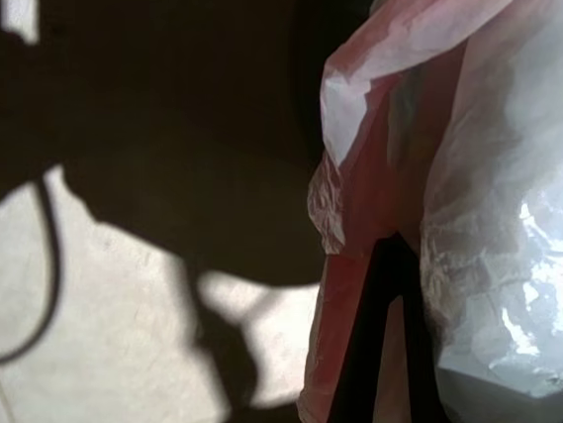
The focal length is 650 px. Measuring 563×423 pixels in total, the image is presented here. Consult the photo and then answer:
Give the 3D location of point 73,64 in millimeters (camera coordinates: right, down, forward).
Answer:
(-102, -73, 357)

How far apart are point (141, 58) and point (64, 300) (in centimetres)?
14.2

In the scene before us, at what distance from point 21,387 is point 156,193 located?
5.42 inches

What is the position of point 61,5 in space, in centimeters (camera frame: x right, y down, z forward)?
(-10.4, -9.9, 34.8)

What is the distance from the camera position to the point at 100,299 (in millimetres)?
395

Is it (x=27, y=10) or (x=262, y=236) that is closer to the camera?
(x=27, y=10)

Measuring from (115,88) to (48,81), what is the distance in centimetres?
3.1

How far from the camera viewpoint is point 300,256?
0.424 m

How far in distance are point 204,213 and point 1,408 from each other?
16.1 centimetres

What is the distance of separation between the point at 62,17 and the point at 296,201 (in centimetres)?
15.9

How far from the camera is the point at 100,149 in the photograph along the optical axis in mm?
372

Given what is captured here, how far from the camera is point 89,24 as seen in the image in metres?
0.353

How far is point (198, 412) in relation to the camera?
43.5 centimetres

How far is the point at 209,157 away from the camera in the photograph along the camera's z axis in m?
0.389

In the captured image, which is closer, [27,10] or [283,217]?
[27,10]

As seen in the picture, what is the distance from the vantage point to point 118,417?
41.9cm

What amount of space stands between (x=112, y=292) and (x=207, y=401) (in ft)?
0.327

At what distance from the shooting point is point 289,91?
1.284 ft

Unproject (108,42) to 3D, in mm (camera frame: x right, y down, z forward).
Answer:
(-85, -85, 358)

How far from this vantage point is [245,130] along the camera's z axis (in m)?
0.391

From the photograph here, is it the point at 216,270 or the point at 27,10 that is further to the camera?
the point at 216,270
